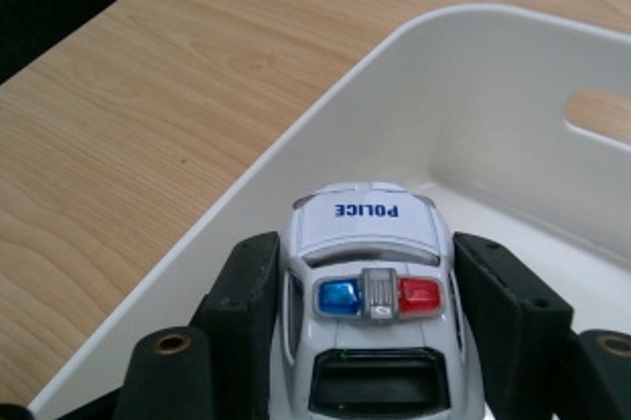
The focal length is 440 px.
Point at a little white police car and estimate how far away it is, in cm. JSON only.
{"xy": [378, 396], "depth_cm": 7.5}
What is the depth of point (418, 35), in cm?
16.9
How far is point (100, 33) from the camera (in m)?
0.345
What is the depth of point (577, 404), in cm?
6.7
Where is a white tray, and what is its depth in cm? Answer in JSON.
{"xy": [437, 120], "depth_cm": 20.8}
